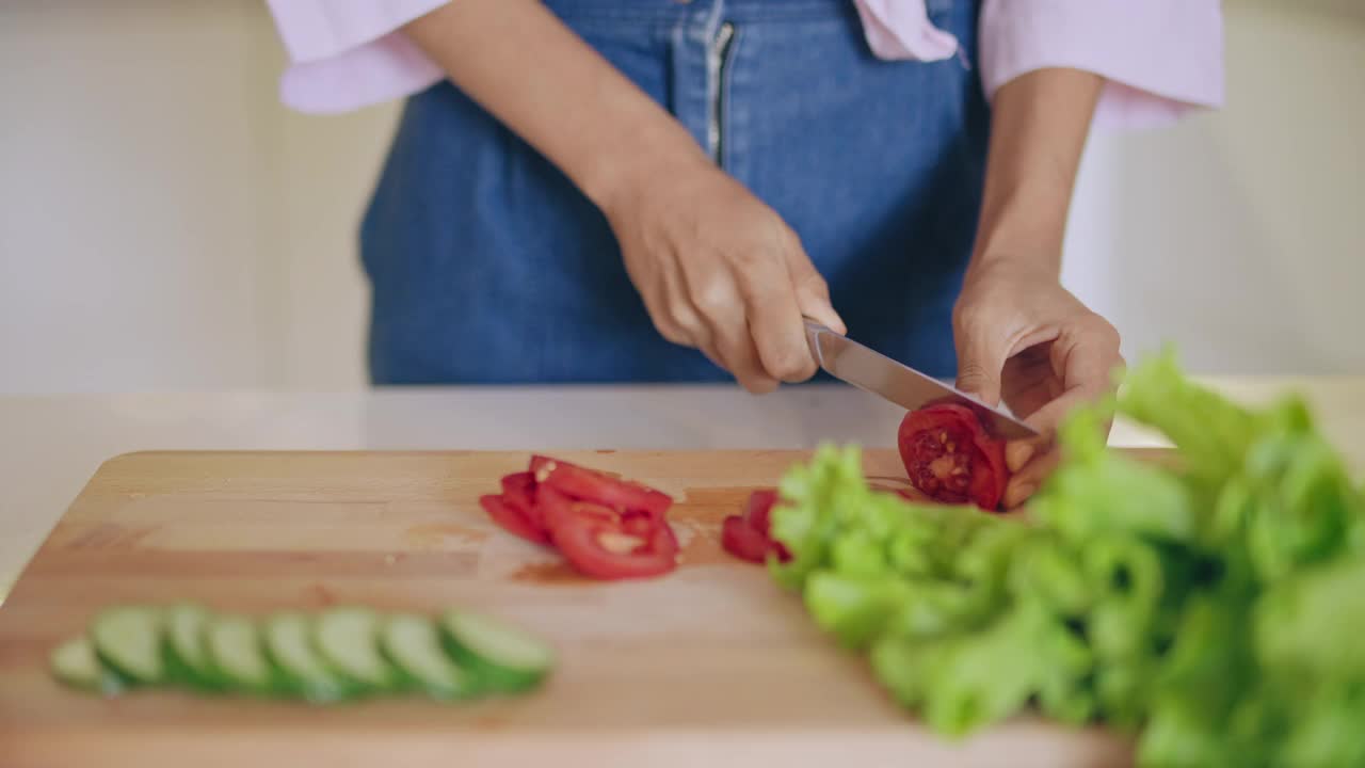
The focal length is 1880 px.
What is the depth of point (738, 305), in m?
0.955
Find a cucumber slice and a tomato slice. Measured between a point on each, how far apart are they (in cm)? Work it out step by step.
Cucumber slice: at (496, 651), depth: about 71.2 cm
Tomato slice: at (599, 486), depth: about 83.8 cm
Offset in the image plane: about 6.5 cm
Depth offset = 83.8 - 71.2 = 12.6 cm
Distance = sqrt(offset in the image plane^2 + depth offset^2) = sqrt(6.5^2 + 12.6^2) = 14.2 cm
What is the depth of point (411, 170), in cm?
115.3
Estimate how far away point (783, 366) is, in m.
0.943
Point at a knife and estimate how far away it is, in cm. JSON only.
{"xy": [898, 380], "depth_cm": 91.4}
